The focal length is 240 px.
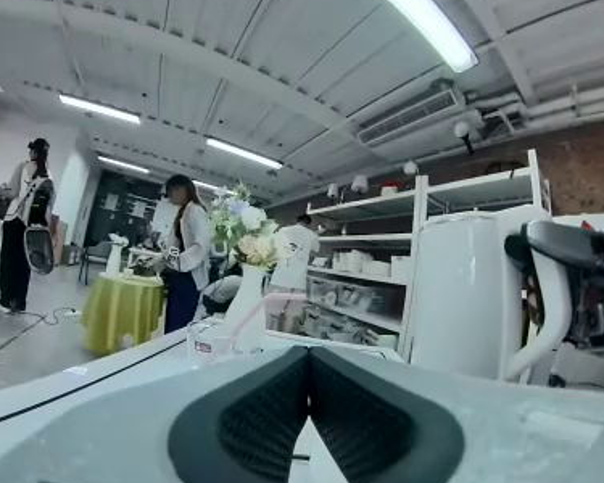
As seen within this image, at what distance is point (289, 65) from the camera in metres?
2.15

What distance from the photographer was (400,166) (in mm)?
3488

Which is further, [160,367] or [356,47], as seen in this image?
[356,47]

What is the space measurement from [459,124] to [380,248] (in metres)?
1.89

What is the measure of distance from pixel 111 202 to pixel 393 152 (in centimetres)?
552.4

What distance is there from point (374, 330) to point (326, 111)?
101.78 inches

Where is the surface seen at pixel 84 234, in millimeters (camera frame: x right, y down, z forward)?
(-4695, -104, 4273)

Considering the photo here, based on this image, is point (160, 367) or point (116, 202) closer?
point (160, 367)

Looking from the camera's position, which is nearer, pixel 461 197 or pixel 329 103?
pixel 461 197

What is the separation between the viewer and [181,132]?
12.400 feet

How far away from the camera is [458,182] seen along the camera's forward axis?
6.260ft

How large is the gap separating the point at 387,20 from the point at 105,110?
3561mm

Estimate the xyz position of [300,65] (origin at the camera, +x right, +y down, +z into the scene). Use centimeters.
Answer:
(-2.6, -179.0, 212.7)

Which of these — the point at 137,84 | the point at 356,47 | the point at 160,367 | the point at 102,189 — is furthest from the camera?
the point at 102,189

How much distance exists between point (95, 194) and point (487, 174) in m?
6.60

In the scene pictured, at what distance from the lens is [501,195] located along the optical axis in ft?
6.05

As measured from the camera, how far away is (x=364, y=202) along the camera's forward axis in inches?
112.77

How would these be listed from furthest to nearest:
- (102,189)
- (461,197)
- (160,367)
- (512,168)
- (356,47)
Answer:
(102,189)
(461,197)
(356,47)
(512,168)
(160,367)

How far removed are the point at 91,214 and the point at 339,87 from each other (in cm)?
542.7

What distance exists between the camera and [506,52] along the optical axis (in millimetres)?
1217

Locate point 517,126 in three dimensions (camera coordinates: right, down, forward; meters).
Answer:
(2.076, -1.090, 1.718)

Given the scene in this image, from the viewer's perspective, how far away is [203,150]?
4450 mm

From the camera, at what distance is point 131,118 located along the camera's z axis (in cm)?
274.8
